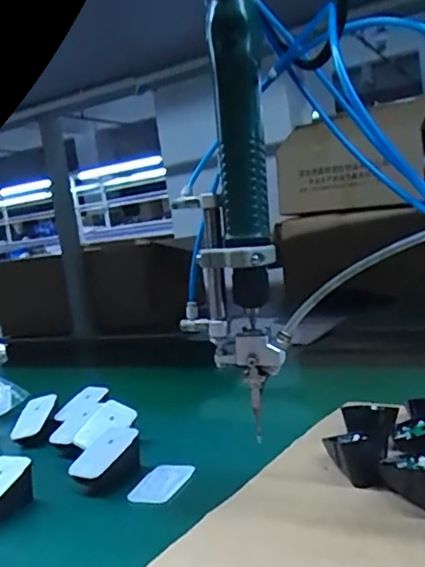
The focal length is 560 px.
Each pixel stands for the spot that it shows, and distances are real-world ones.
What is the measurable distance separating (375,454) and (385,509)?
43 mm

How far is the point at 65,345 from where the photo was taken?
4.729 feet

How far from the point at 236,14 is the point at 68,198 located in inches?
42.68

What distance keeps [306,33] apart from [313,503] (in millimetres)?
357

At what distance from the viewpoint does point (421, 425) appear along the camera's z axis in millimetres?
501

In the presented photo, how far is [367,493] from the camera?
1.443 ft

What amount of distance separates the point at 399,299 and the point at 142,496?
3.438 feet

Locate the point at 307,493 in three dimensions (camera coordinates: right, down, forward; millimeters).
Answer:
(80, 178, 467)

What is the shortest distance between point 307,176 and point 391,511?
144.4 cm

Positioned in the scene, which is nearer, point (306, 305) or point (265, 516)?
point (306, 305)

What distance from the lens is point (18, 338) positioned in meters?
1.49

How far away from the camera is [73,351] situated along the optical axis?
1422 millimetres

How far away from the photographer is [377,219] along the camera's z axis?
62.31 inches

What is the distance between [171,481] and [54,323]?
98.5cm

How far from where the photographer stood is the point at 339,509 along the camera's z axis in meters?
0.43

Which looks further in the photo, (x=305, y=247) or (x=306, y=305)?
(x=305, y=247)

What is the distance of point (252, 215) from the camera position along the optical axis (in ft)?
1.31

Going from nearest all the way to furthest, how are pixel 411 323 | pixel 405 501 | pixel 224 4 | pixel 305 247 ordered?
pixel 224 4
pixel 405 501
pixel 411 323
pixel 305 247

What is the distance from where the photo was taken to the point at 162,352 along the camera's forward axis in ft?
4.49

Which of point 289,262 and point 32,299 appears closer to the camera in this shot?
point 32,299

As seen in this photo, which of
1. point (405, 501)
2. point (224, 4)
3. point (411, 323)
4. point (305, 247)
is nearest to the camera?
point (224, 4)

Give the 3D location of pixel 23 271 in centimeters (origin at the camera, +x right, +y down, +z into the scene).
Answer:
(-49.2, -3.2, 147.0)

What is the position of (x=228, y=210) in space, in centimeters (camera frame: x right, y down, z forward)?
(1.1, -5.3, 40.0)
